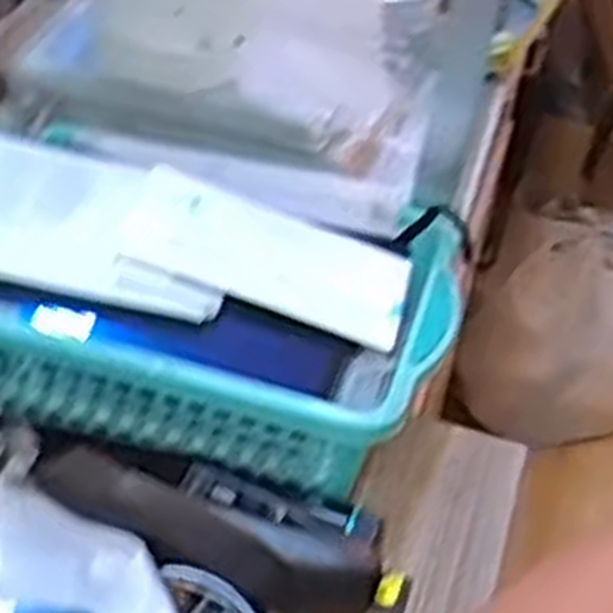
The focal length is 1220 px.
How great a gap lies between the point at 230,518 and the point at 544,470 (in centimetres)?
111.7

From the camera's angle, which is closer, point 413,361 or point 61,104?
point 413,361

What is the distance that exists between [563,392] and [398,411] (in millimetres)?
1057

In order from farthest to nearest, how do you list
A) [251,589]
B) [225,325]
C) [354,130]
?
[354,130], [225,325], [251,589]

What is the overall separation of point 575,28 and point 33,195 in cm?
121.2

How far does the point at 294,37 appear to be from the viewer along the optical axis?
0.568 meters

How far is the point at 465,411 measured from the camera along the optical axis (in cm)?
158.0

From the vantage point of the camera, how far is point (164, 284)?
20.28 inches

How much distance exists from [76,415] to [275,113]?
0.179m

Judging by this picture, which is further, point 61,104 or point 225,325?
point 61,104

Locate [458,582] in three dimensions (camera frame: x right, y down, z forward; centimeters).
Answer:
(6.2, 11.3, 49.9)

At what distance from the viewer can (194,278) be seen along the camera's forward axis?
20.39 inches

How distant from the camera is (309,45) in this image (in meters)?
0.568

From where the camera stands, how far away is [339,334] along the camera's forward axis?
524 mm

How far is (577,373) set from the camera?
149.2cm

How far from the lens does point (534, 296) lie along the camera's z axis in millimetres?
1460

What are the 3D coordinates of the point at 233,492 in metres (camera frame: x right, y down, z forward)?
(-0.028, 0.073, 0.476)

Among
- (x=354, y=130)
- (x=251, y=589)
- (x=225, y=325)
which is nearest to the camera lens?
(x=251, y=589)

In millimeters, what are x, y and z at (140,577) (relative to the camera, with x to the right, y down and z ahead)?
(-64, 104, 468)

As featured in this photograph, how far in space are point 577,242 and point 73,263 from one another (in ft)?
3.688

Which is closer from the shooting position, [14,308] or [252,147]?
[14,308]

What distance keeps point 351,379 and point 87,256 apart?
0.410 ft

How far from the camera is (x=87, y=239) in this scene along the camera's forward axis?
1.715 ft
